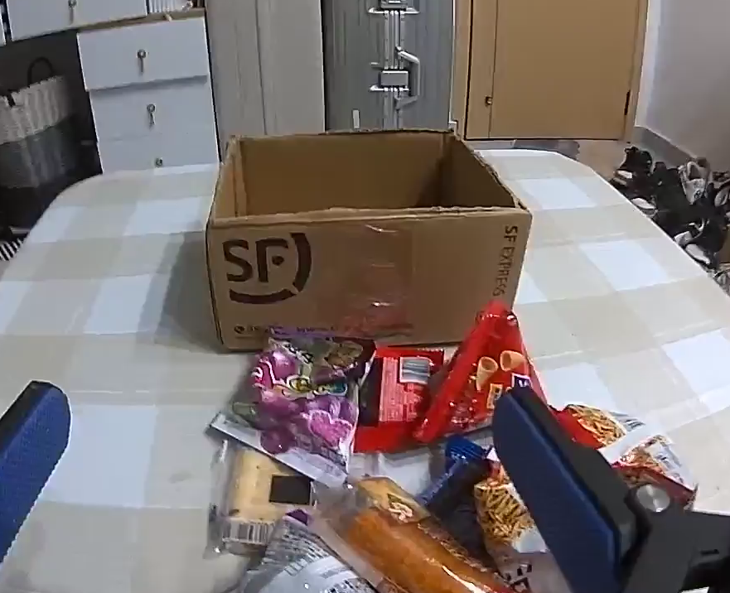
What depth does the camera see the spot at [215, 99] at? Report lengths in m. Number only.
1.30
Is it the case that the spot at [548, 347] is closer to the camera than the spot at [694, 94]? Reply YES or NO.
YES
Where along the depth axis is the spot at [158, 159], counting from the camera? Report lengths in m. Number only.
1.38
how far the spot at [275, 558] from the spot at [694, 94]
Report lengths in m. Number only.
2.51
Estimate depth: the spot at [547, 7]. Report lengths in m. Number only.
1.85
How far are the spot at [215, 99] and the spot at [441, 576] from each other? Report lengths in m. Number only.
1.37
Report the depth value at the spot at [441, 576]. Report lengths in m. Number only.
0.19
